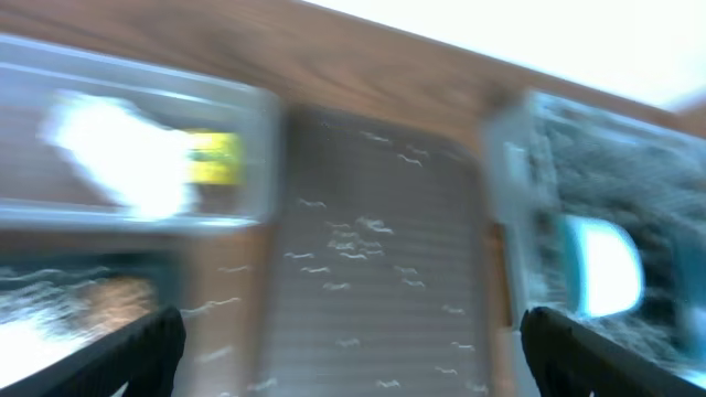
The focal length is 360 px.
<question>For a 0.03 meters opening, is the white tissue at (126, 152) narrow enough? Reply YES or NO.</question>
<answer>NO</answer>
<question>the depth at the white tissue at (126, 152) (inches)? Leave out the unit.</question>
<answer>12.8</answer>
